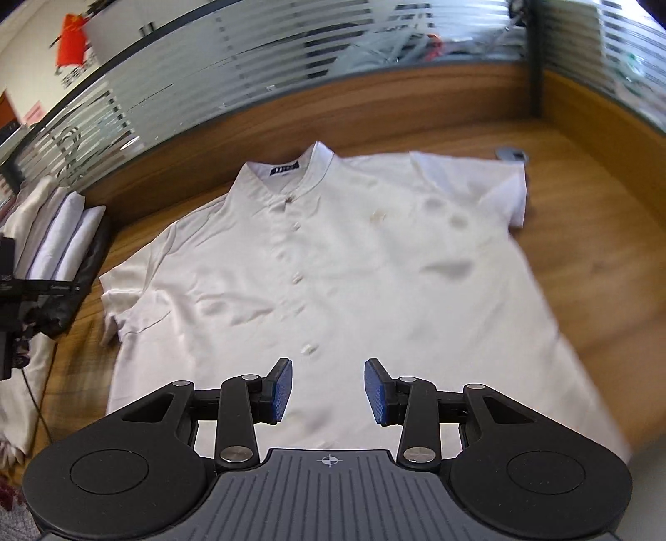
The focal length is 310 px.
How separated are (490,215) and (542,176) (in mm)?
173

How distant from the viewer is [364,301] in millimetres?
306

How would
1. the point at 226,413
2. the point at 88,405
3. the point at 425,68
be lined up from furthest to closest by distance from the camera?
1. the point at 425,68
2. the point at 88,405
3. the point at 226,413

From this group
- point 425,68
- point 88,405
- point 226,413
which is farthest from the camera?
point 425,68

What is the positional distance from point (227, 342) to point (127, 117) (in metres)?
0.50

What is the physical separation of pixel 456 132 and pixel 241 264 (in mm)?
450

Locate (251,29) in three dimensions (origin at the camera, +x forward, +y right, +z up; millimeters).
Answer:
(371, -131, 441)

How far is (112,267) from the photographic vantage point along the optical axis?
506 mm

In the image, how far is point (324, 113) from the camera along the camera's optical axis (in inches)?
19.87

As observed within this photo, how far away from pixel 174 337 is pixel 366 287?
23.6cm

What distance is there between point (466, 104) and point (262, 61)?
399 millimetres

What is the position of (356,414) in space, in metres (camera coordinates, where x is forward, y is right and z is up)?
(0.239, 0.023, -0.100)

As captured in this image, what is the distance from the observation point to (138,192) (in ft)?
1.82

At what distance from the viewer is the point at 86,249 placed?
0.50m

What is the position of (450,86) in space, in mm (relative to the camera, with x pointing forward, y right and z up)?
(470, 233, 396)

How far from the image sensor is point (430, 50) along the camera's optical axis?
1.391ft

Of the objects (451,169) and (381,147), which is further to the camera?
(381,147)

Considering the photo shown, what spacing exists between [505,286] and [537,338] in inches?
2.45

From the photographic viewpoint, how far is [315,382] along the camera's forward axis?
267 mm

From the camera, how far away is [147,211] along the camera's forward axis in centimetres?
59.4

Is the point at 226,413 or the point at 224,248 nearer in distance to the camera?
the point at 226,413

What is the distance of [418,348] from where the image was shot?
26.0cm

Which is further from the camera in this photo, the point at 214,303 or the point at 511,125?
the point at 511,125
